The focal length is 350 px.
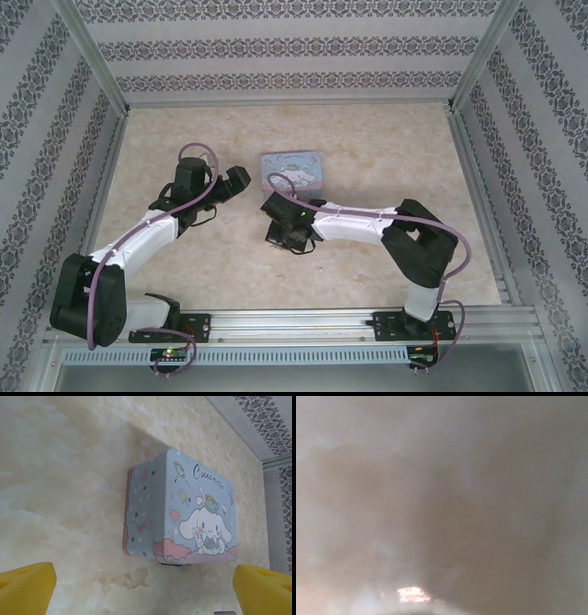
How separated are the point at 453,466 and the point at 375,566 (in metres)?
0.040

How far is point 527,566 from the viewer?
97 millimetres

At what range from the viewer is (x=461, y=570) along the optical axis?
10.2cm

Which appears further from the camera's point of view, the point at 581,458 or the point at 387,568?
the point at 387,568

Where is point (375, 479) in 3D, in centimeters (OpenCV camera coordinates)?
(-2.0, -0.8, 10.1)

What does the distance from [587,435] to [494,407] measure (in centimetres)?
2.2

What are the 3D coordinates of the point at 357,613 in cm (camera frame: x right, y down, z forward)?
(-2.9, 3.7, 11.5)

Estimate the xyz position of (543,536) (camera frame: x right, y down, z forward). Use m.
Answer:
(0.025, 0.008, 0.094)

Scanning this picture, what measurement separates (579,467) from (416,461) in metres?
0.040

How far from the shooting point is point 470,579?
102mm

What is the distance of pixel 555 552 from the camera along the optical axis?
0.094 meters

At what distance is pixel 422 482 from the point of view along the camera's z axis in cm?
9.7

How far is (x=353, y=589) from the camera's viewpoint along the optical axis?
0.371 ft

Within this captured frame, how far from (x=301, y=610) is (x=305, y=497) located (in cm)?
4.4

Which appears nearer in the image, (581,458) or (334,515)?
(581,458)

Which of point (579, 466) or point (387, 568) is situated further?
point (387, 568)

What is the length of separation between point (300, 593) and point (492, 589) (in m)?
0.068

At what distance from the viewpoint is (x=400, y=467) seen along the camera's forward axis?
0.098 meters

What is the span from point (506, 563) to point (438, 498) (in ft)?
0.084

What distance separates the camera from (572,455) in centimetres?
8.7

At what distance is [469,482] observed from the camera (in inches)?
3.72
